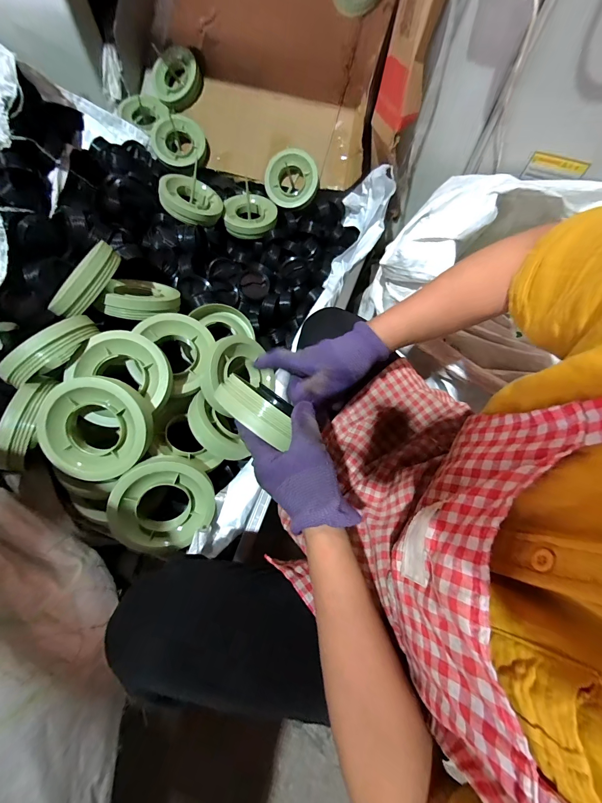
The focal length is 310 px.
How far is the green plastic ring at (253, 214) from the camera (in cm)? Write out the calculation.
Opposite edges: (229, 234), (269, 199)
Physical size ≈ 12.9 cm
Apparent size = √((269 - 229)² + (234 - 199)²) = 53 px
Depth = focal length × physical size / apparent size = 310 × 12.9 / 53 = 75.5 cm
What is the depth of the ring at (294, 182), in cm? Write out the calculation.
Opposite edges: (291, 148), (291, 210)
Physical size ≈ 15.6 cm
Apparent size = 210 - 148 = 62 px
Depth = focal length × physical size / apparent size = 310 × 15.6 / 62 = 78.0 cm
